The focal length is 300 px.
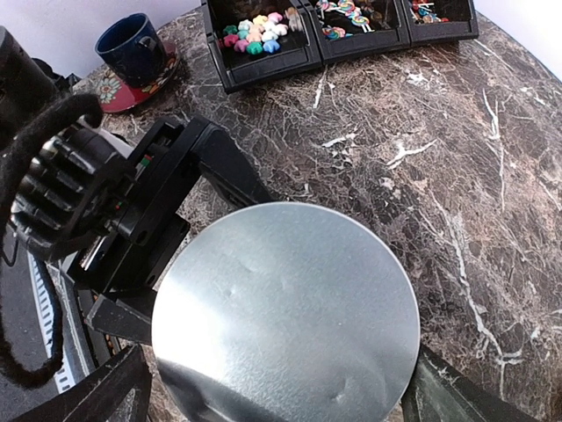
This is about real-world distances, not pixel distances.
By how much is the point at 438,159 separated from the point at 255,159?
200 mm

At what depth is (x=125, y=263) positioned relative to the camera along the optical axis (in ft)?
0.474

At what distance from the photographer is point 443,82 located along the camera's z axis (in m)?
0.318

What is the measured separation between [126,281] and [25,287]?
0.333 m

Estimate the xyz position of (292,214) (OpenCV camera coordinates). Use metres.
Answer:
(0.006, 0.001, 0.092)

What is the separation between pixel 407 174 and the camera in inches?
11.25

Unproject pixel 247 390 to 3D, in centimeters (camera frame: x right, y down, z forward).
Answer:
(-0.8, 5.3, 7.8)

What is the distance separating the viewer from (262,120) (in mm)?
341

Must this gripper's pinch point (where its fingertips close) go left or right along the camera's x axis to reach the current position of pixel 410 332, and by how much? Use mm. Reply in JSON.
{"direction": "right", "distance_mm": 42}

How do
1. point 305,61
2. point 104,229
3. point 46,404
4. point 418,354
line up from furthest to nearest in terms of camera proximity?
point 305,61, point 104,229, point 418,354, point 46,404

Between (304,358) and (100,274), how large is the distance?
4.57 inches

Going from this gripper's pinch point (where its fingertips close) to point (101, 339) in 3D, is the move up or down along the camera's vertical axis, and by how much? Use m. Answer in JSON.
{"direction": "down", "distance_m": 0.093}

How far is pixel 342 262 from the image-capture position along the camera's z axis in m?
0.088

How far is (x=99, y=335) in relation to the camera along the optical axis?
283mm

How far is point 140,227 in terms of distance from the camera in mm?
134

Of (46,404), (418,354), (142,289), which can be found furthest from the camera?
(142,289)

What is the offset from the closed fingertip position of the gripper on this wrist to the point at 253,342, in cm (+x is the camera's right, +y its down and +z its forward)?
(-0.6, -1.4, -1.1)

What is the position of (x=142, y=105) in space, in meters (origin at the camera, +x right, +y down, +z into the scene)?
(-0.192, -0.156, 0.397)

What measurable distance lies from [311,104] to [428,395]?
322 mm

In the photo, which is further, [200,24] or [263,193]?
[200,24]

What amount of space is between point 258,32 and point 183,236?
345 mm

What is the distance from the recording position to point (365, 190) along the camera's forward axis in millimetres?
288

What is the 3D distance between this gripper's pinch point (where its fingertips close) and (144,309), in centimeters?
7.5

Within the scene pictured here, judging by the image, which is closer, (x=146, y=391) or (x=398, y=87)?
(x=146, y=391)

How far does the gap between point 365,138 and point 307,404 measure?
283 millimetres

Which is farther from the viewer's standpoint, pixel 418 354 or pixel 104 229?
pixel 104 229

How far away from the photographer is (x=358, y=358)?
8.0 cm
